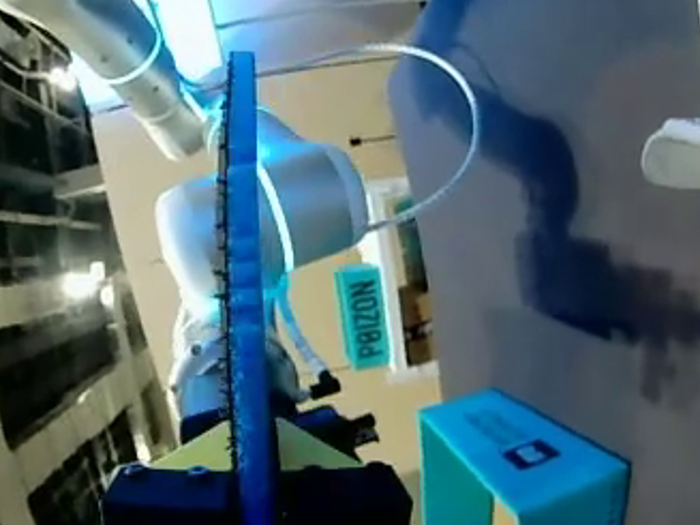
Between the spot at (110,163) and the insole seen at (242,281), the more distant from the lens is the spot at (110,163).
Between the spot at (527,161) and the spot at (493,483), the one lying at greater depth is the spot at (527,161).
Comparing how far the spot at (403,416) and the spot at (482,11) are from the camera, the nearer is the spot at (482,11).
